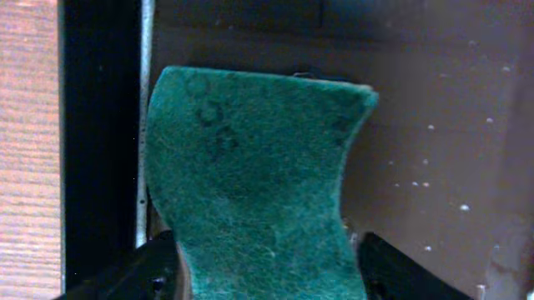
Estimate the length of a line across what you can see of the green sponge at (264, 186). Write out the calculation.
True size ≈ 6.2 cm
Edge pixels: (146, 180), (340, 191)
Size in pixels = sqrt((340 - 146)^2 + (191 - 180)^2) = 194 px
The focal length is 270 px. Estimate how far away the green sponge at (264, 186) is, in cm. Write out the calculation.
Distance from the camera = focal length * true size / size in pixels = 270 * 6.2 / 194 = 8.6 cm
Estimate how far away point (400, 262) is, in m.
0.071
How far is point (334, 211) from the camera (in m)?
0.088
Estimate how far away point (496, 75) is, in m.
0.113
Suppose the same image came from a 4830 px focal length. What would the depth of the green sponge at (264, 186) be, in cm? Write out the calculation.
Distance from the camera = focal length * true size / size in pixels = 4830 * 6.2 / 194 = 154.4 cm
